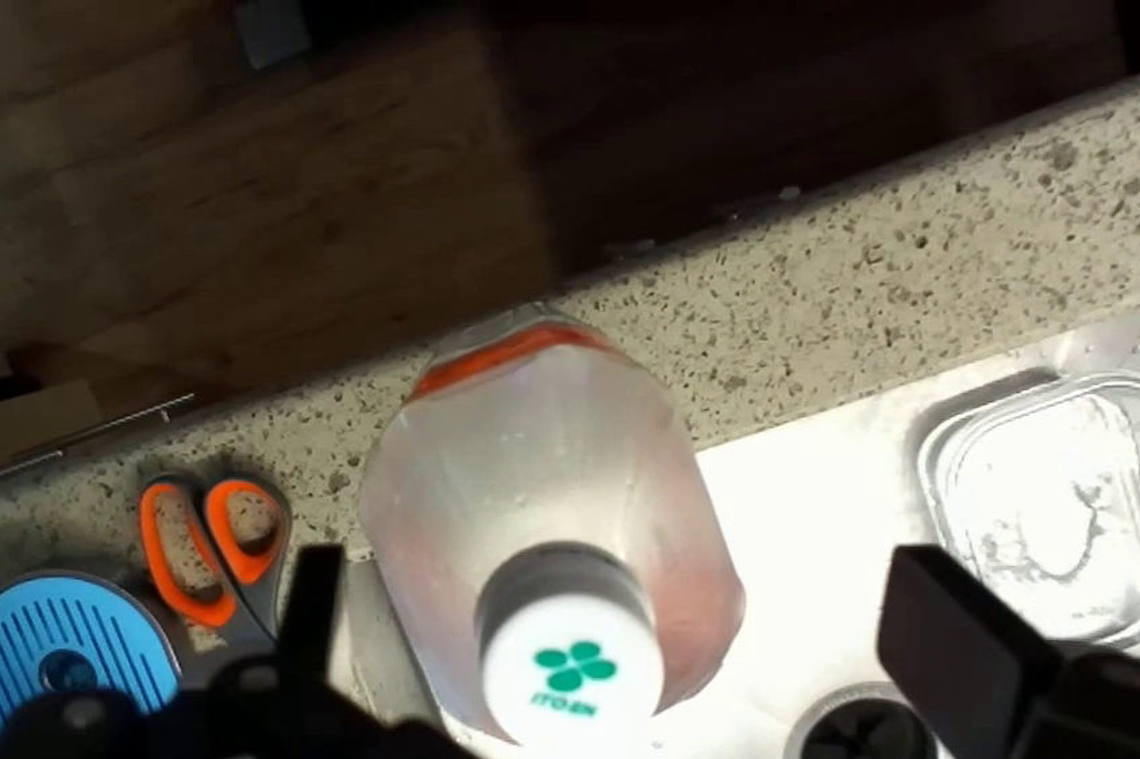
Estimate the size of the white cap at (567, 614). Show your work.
Real size ≈ 3.1 cm
Opposite edges: (562, 544), (577, 734)
Size in pixels = √((577 − 562)² + (734 − 544)²) = 191 px
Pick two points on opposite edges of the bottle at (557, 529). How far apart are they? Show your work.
Real size ≈ 7.0 cm
Opposite edges: (390, 599), (697, 471)
Size in pixels = √((697 − 390)² + (599 − 471)²) = 333 px
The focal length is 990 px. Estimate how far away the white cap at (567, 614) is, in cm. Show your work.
Depth = focal length × real size / size in pixels = 990 × 3.1 / 191 = 16.1 cm
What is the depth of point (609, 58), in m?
1.172
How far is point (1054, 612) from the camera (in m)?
0.614
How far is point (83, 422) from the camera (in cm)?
127.9
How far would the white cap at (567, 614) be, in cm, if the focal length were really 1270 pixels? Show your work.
Depth = focal length × real size / size in pixels = 1270 × 3.1 / 191 = 20.6 cm
